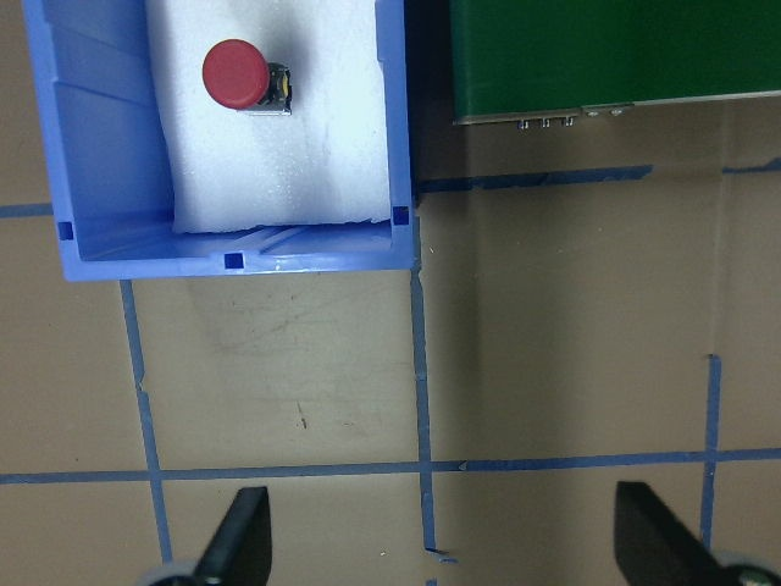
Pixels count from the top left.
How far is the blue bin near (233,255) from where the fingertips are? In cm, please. around 20.3 cm
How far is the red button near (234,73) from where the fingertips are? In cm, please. around 26.8 cm
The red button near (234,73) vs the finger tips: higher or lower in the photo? higher
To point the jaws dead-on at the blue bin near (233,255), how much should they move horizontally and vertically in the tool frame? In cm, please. left: 10.3 cm; up: 6.1 cm
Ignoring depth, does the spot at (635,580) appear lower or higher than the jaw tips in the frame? lower
